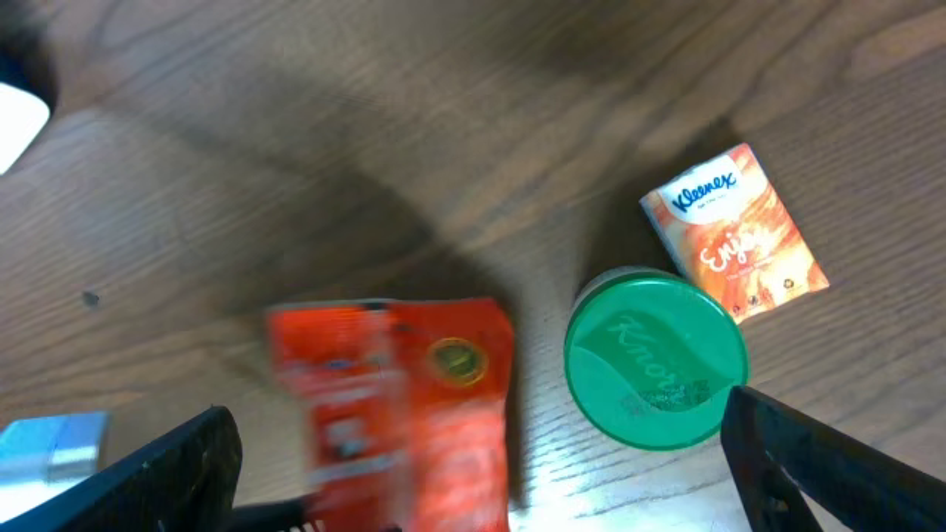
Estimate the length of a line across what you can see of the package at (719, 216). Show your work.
Actual size: about 7.2 cm
Endpoints: (691, 168), (772, 307)
Size in pixels = sqrt((772 - 691)^2 + (307 - 168)^2) = 161 px
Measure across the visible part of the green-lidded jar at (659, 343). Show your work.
Actual size: about 6.4 cm
Endpoints: (606, 433), (693, 287)
Size in pixels = sqrt((693 - 606)^2 + (433 - 287)^2) = 170 px
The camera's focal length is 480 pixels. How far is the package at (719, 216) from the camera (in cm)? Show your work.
Distance = focal length * actual size / size in pixels = 480 * 7.2 / 161 = 21.5 cm
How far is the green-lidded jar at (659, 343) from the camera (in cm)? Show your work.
Distance = focal length * actual size / size in pixels = 480 * 6.4 / 170 = 18.1 cm
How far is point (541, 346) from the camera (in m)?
0.270
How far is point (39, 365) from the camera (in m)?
0.366
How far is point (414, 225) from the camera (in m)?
0.287
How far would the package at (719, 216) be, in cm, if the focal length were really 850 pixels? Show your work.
Distance = focal length * actual size / size in pixels = 850 * 7.2 / 161 = 38.0 cm
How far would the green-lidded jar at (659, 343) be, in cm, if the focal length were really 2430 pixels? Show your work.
Distance = focal length * actual size / size in pixels = 2430 * 6.4 / 170 = 91.5 cm
